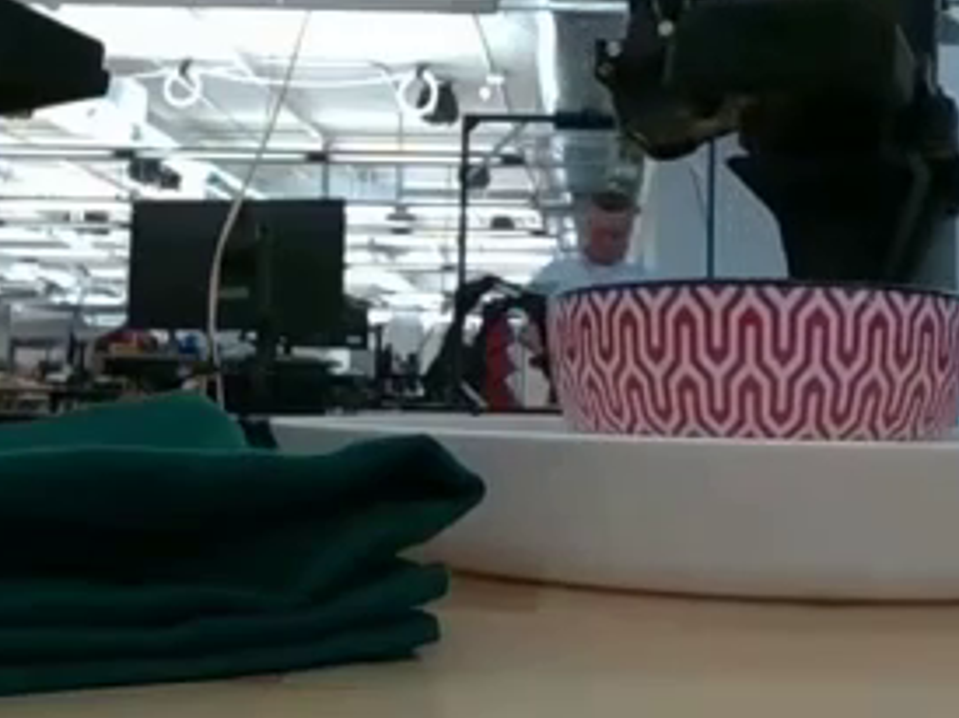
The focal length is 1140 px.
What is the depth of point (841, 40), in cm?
29.0
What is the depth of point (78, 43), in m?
0.431
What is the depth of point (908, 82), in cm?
30.9
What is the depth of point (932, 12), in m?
0.369
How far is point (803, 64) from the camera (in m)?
0.294
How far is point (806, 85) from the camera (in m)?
0.293
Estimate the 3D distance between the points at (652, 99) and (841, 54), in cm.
10.6
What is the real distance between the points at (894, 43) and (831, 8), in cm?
1.8
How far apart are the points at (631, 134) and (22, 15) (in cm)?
22.9
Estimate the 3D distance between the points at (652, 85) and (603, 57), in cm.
2.0
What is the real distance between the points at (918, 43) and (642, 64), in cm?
8.8
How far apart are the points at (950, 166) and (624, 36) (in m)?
0.135
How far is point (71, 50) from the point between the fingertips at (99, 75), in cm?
2.5
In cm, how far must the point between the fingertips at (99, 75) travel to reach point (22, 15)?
4.0
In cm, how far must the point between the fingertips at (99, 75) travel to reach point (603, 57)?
21.4
